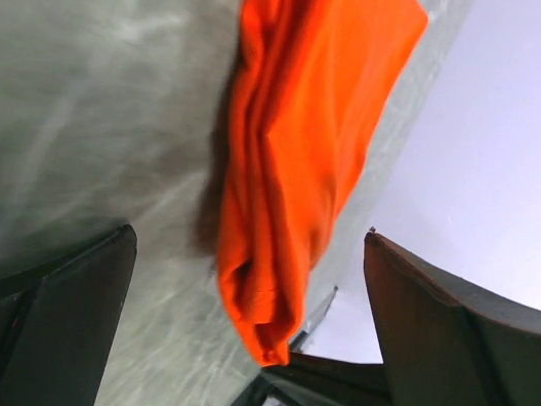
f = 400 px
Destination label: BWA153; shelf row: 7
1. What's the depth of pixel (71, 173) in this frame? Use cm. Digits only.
11.5
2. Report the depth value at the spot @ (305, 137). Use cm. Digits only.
17.1
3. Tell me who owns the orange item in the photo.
Can't tell from the photo.
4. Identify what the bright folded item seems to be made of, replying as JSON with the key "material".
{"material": "fabric"}
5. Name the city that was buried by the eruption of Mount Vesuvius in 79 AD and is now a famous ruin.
Pompeii was buried by the eruption of Mount Vesuvius in 79 AD.
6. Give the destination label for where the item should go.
BWA153
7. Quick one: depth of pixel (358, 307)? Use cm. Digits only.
86.4
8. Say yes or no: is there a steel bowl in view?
No, there isn't.
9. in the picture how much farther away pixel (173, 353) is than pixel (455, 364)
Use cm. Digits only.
16.8
